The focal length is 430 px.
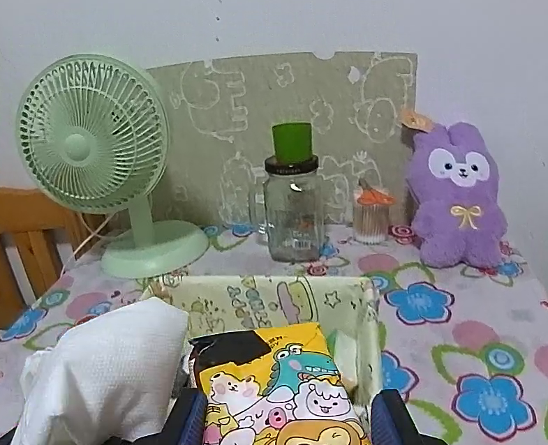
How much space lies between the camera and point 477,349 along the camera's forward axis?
39.2 cm

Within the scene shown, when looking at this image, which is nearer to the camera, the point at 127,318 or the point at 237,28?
the point at 127,318

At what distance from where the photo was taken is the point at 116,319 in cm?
14.3

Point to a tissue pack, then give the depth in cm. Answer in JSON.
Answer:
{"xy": [286, 421], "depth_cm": 10.6}

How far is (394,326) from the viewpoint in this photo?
444 mm

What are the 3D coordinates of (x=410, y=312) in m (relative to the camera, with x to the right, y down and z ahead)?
(0.156, 0.100, 0.466)

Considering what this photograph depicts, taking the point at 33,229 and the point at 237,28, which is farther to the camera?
the point at 33,229

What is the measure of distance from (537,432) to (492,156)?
47.2 centimetres

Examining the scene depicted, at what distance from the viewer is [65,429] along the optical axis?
9.7 centimetres

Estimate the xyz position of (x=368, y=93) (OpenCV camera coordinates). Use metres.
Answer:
(0.143, -0.204, 0.634)

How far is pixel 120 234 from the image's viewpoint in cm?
76.3

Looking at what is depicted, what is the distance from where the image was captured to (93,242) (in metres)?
0.764

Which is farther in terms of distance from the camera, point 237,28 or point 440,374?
point 237,28

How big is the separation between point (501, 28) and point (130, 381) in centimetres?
68.7

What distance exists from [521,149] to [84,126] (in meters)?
0.643

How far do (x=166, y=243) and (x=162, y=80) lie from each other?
27.4 cm

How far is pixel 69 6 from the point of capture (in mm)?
635

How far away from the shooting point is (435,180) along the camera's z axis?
56.4 centimetres

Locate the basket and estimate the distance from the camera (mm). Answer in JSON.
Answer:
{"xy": [286, 299], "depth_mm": 367}
